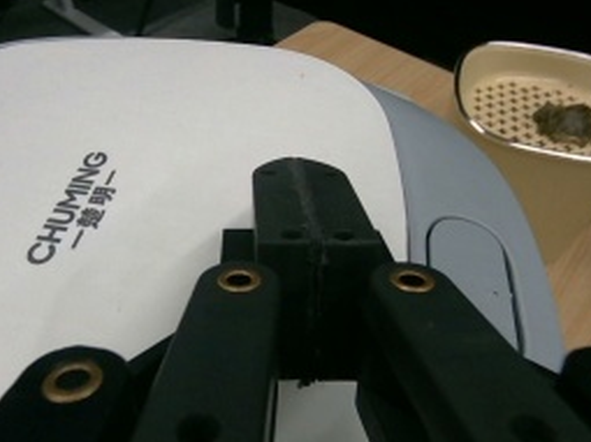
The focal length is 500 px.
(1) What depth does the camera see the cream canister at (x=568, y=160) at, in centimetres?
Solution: 34.3 centimetres
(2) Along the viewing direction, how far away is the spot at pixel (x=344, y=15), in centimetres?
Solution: 141.4 centimetres
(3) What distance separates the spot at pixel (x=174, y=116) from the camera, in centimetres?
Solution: 15.5 centimetres
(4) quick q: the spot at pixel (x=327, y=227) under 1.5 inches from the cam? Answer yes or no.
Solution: No
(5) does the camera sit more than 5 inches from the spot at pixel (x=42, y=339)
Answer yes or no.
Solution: No
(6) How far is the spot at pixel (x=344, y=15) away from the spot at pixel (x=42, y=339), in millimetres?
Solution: 1460 millimetres
